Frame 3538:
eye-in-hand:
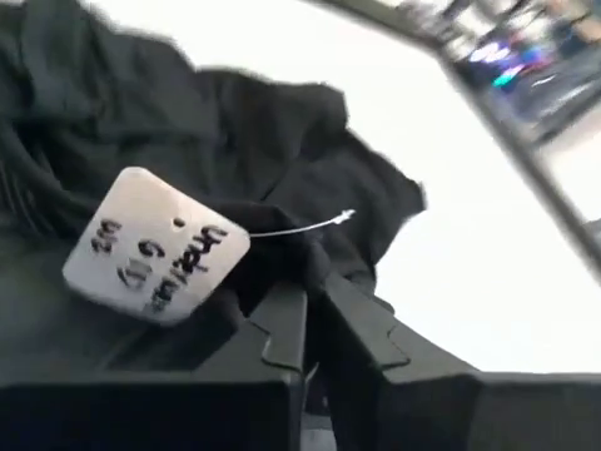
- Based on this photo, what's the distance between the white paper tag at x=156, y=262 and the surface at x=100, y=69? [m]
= 0.106
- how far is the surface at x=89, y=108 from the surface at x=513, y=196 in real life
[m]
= 0.359
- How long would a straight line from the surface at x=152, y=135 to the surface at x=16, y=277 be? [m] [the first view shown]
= 0.075
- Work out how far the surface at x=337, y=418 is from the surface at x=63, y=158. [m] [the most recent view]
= 0.136
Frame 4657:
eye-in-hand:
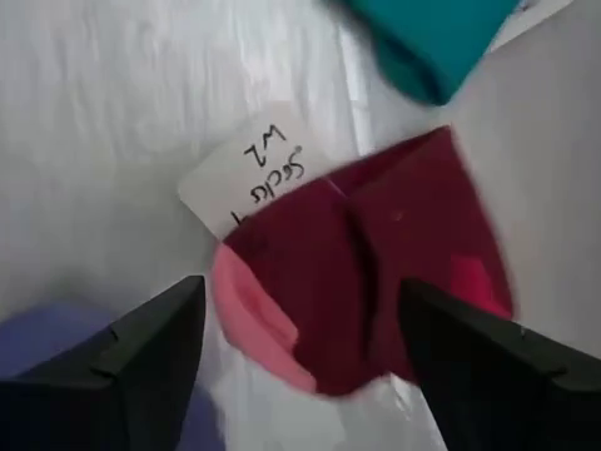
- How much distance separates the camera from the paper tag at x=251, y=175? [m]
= 0.142
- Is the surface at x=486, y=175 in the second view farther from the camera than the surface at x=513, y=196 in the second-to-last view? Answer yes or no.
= no
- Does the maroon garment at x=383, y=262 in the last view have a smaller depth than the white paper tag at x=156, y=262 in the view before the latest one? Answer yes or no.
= no
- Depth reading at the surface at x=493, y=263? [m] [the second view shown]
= 0.162
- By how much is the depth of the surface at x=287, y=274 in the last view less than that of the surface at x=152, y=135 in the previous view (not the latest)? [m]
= 0.031
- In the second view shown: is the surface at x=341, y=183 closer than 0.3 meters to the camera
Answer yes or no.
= yes
